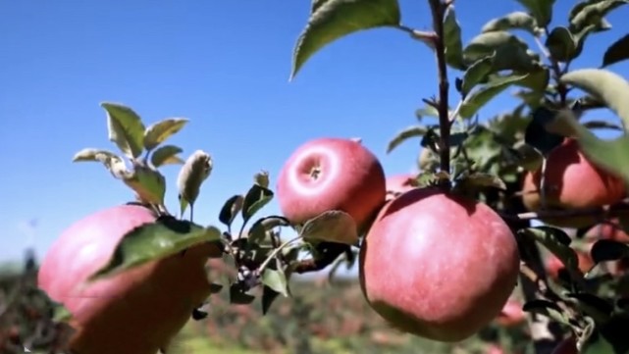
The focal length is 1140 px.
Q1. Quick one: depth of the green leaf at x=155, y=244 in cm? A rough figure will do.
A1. It's roughly 53 centimeters from the lens.

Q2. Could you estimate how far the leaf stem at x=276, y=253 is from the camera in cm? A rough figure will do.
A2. Looks like 62 centimeters.

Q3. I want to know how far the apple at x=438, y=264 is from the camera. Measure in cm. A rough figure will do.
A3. About 58 centimeters from the camera.

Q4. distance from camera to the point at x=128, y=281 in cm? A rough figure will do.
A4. Roughly 57 centimeters from the viewpoint.

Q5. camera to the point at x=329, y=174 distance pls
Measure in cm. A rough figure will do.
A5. I'd say 64 centimeters.

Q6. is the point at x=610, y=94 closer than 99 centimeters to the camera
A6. yes

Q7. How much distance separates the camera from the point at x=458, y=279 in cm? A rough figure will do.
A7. Roughly 57 centimeters from the viewpoint.

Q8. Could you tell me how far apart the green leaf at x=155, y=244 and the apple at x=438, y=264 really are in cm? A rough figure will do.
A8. Just about 14 centimeters.

